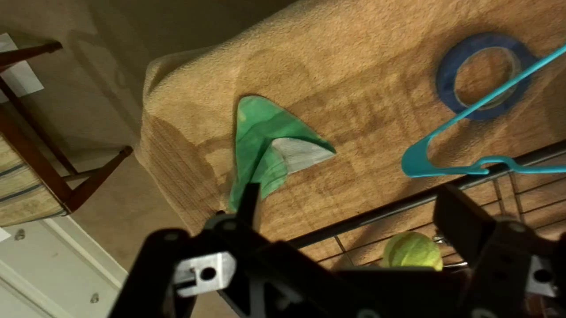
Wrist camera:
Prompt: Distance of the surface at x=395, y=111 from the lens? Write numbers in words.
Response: Forty-six centimetres.

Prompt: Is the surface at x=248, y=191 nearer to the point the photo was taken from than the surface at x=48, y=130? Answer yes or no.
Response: Yes.

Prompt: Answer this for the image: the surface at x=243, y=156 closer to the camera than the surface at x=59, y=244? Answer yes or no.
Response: Yes.

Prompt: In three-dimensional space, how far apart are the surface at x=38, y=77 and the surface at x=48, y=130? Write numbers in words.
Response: Twenty-three centimetres.

